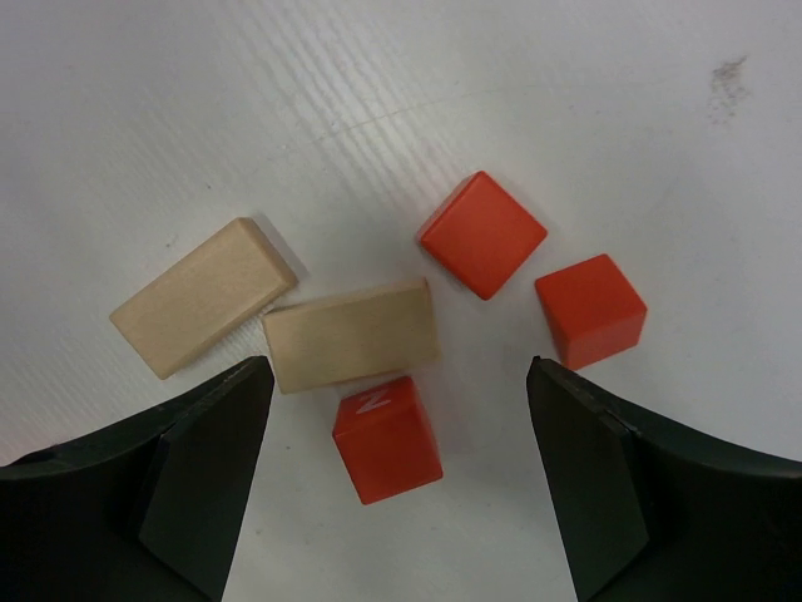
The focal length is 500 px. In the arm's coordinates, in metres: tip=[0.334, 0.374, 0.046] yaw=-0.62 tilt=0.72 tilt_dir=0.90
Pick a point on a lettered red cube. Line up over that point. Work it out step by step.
Lettered red cube: pixel (385, 442)
Spot straight below the gripper: (394, 348)
Gap right in the picture ≈ -0.004 m
Gap up in the picture ≈ -0.027 m
Picture right, in the arm's axes = (cos(yaw), sin(yaw)) = (cos(-0.62), sin(-0.62)) = (0.814, -0.581)
Picture up, in the arm's axes = (-sin(yaw), cos(yaw)) = (0.581, 0.814)
Move = gap right × picture right + gap up × picture up = -0.004 × (0.814, -0.581) + (-0.027) × (0.581, 0.814) = (-0.019, -0.020) m
Goal = tip + move = (0.334, 0.374) + (-0.019, -0.020) = (0.315, 0.354) m
Length of the move = √((-0.019)² + (-0.020)²) = 0.028 m
Lined up before the move (within 0.02 m)? 0.028 ≥ 0.02, so no
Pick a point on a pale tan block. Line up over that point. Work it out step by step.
Pale tan block: pixel (218, 287)
Spot straight below the gripper: (394, 348)
Gap right in the picture ≈ -0.061 m
Gap up in the picture ≈ 0.023 m
Picture right, in the arm's axes = (cos(yaw), sin(yaw)) = (cos(-0.62), sin(-0.62)) = (0.814, -0.581)
Picture up, in the arm's axes = (-sin(yaw), cos(yaw)) = (0.581, 0.814)
Move = gap right × picture right + gap up × picture up = -0.061 × (0.814, -0.581) + 0.023 × (0.581, 0.814) = (-0.036, 0.054) m
Goal = tip + move = (0.334, 0.374) + (-0.036, 0.054) = (0.298, 0.428) m
Length of the move = √((-0.036)² + 0.054²) = 0.065 m
Lined up before the move (within 0.02 m)? 0.065 ≥ 0.02, so no
